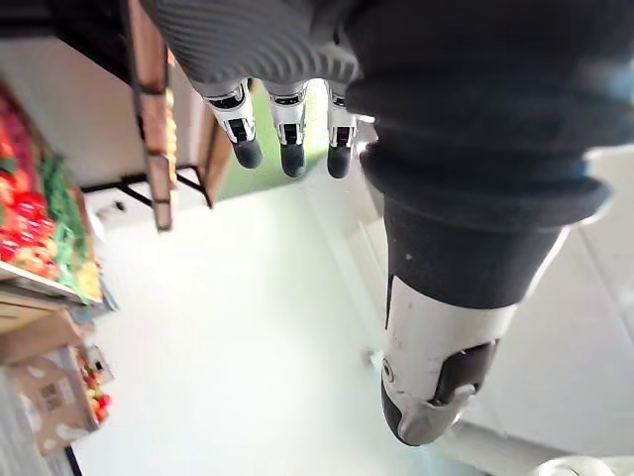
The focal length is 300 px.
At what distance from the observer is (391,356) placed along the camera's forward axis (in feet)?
0.32

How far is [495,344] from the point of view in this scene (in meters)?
0.08

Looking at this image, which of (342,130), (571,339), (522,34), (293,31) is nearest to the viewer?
(522,34)

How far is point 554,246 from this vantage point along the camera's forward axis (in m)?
0.07

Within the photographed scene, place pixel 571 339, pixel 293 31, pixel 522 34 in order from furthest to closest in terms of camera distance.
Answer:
pixel 571 339 > pixel 293 31 > pixel 522 34

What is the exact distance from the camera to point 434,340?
0.08 m

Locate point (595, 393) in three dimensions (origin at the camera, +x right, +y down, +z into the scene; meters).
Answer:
(1.220, 0.658, 1.341)

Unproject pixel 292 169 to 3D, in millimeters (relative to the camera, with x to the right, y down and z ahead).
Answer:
(-21, -51, 196)

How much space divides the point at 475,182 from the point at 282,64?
5.7 cm

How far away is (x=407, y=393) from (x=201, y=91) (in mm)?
126

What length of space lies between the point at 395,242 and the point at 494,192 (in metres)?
0.03

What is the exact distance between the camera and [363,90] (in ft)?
0.20

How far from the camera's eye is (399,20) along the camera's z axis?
4.9 centimetres

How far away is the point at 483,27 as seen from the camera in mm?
44

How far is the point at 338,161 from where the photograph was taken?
17.7cm

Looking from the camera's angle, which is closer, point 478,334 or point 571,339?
point 478,334

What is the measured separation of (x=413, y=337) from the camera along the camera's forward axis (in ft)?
0.28

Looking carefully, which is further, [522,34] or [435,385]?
[435,385]

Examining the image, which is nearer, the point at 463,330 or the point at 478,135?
the point at 478,135

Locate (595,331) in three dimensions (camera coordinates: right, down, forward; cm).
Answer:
(120.6, 37.7, 133.2)

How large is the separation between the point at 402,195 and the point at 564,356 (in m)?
1.85

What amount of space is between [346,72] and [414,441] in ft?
0.40

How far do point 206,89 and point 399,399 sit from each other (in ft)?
0.41
